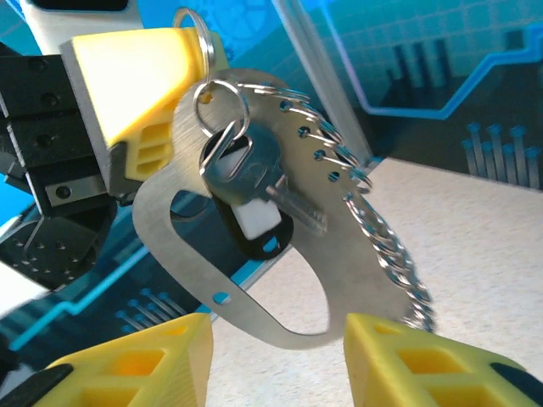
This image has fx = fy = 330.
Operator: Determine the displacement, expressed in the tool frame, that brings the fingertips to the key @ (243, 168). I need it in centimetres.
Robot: Left by 1.1 centimeters, up by 3.5 centimeters and forward by 3.7 centimeters.
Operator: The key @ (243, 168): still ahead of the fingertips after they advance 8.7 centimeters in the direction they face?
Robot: No.
